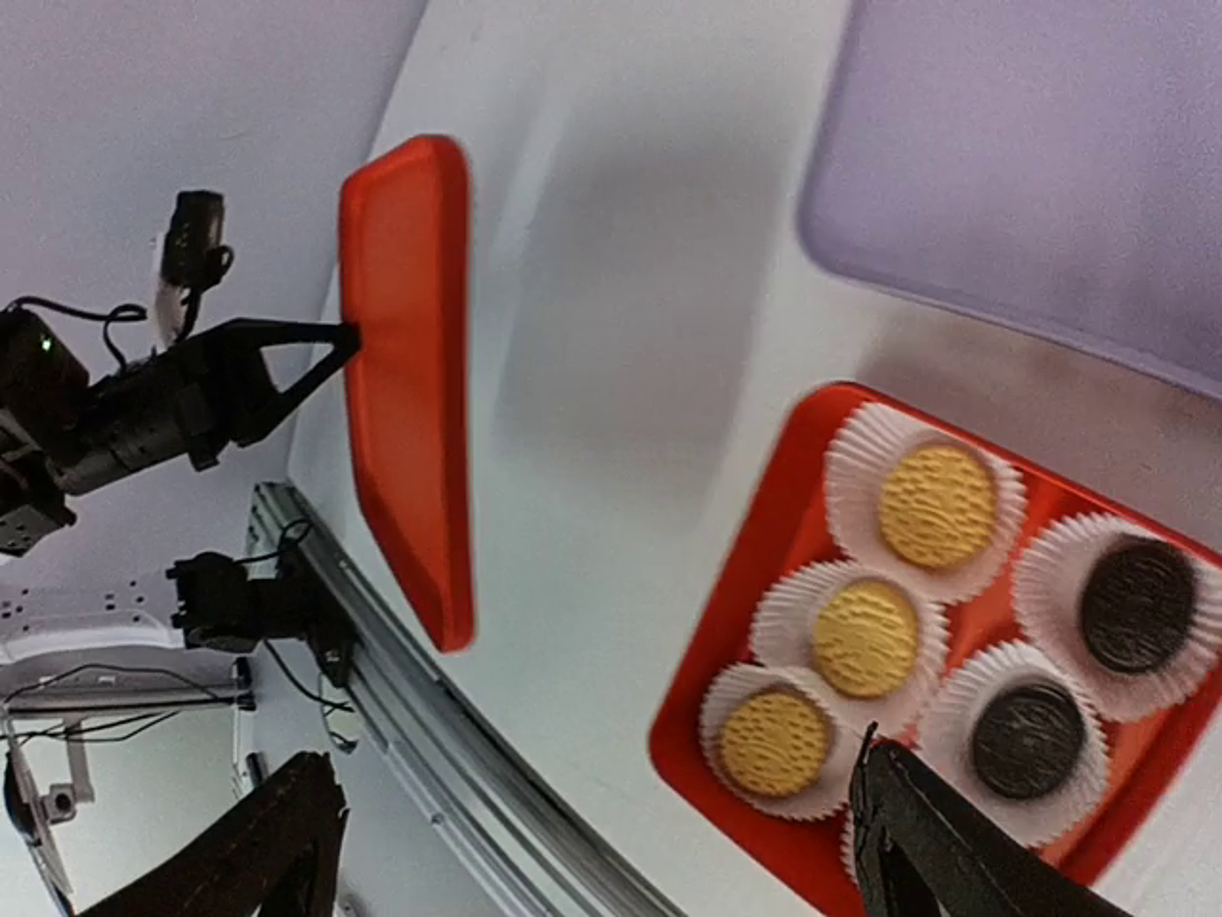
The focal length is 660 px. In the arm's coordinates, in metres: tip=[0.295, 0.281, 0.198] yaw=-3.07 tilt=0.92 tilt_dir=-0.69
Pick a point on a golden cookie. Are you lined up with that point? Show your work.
Golden cookie: pixel (940, 501)
Where the gripper would land if it went straight down: (924, 630)
Offset right in the image ≈ 0.007 m
Offset up in the image ≈ 0.051 m
Image right, in the arm's axes = (cos(yaw), sin(yaw)) = (cos(-3.07), sin(-3.07)) = (-0.997, -0.072)
Image up, in the arm's axes = (-sin(yaw), cos(yaw)) = (0.072, -0.997)
Move = offset right * image right + offset up * image up = 0.007 * (-0.997, -0.072) + 0.051 * (0.072, -0.997) = (-0.003, -0.051) m
New position = tip + move = (0.295, 0.281) + (-0.003, -0.051) = (0.292, 0.230) m
Length of the move = sqrt((-0.003)^2 + (-0.051)^2) = 0.051 m
Lined up (within 0.02 m)? 0.051 >= 0.02, so no
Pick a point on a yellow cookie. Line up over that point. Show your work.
Yellow cookie: pixel (867, 621)
Where the gripper would land if it went straight down: (924, 630)
Offset right in the image ≈ -0.026 m
Offset up in the image ≈ 0.003 m
Image right, in the arm's axes = (cos(yaw), sin(yaw)) = (cos(-3.07), sin(-3.07)) = (-0.997, -0.072)
Image up, in the arm's axes = (-sin(yaw), cos(yaw)) = (0.072, -0.997)
Move = offset right * image right + offset up * image up = -0.026 * (-0.997, -0.072) + 0.003 * (0.072, -0.997) = (0.026, -0.001) m
New position = tip + move = (0.295, 0.281) + (0.026, -0.001) = (0.321, 0.280) m
Length of the move = sqrt(0.026^2 + (-0.001)^2) = 0.026 m
Lined up already (within 0.02 m)? 0.026 >= 0.02, so no
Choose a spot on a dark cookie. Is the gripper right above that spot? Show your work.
Dark cookie: pixel (1028, 736)
Where the gripper would land if it went straight down: (924, 630)
Offset right in the image ≈ 0.044 m
Offset up in the image ≈ -0.041 m
Image right, in the arm's axes = (cos(yaw), sin(yaw)) = (cos(-3.07), sin(-3.07)) = (-0.997, -0.072)
Image up, in the arm's axes = (-sin(yaw), cos(yaw)) = (0.072, -0.997)
Move = offset right * image right + offset up * image up = 0.044 * (-0.997, -0.072) + (-0.041) * (0.072, -0.997) = (-0.047, 0.038) m
New position = tip + move = (0.295, 0.281) + (-0.047, 0.038) = (0.248, 0.319) m
Length of the move = sqrt((-0.047)^2 + 0.038^2) = 0.060 m
Lined up (within 0.02 m)? 0.060 >= 0.02, so no
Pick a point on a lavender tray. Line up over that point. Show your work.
Lavender tray: pixel (1016, 172)
Where the gripper would land if it went straight down: (924, 630)
Offset right in the image ≈ 0.059 m
Offset up in the image ≈ 0.183 m
Image right, in the arm's axes = (cos(yaw), sin(yaw)) = (cos(-3.07), sin(-3.07)) = (-0.997, -0.072)
Image up, in the arm's axes = (-sin(yaw), cos(yaw)) = (0.072, -0.997)
Move = offset right * image right + offset up * image up = 0.059 * (-0.997, -0.072) + 0.183 * (0.072, -0.997) = (-0.046, -0.187) m
New position = tip + move = (0.295, 0.281) + (-0.046, -0.187) = (0.249, 0.094) m
Length of the move = sqrt((-0.046)^2 + (-0.187)^2) = 0.193 m
Lined up already (within 0.02 m)? 0.193 >= 0.02, so no
